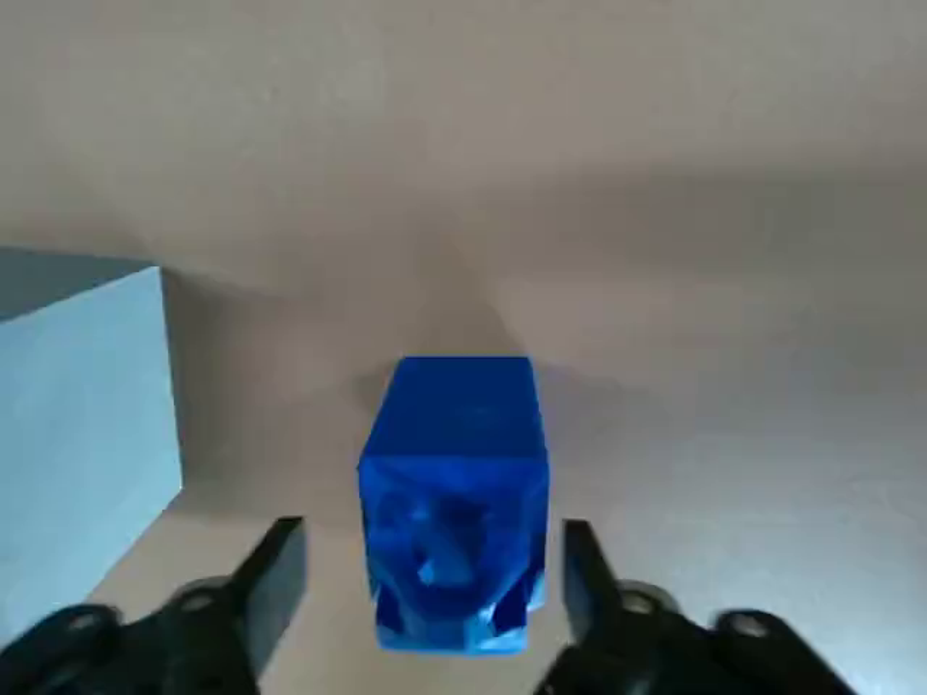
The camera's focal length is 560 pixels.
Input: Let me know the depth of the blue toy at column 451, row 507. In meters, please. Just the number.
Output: 0.123
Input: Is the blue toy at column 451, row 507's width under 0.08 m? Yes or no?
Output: Yes.
